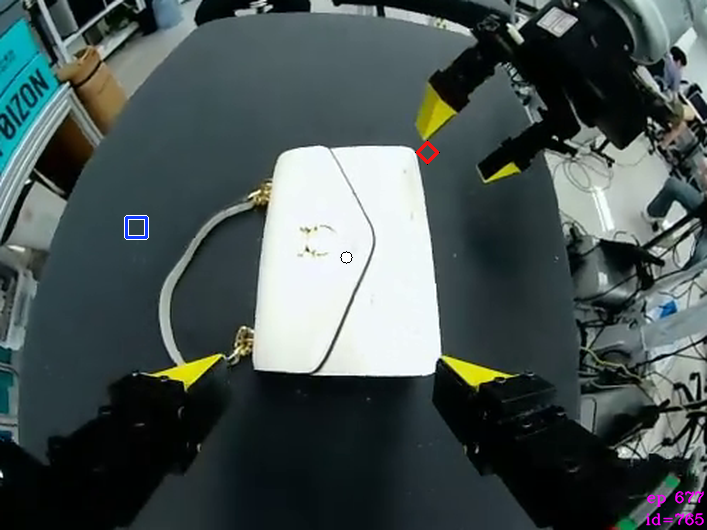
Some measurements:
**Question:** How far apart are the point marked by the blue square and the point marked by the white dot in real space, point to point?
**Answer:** 25.2 cm

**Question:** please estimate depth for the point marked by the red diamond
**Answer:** 33.7 cm

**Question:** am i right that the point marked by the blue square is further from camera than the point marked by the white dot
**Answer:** yes

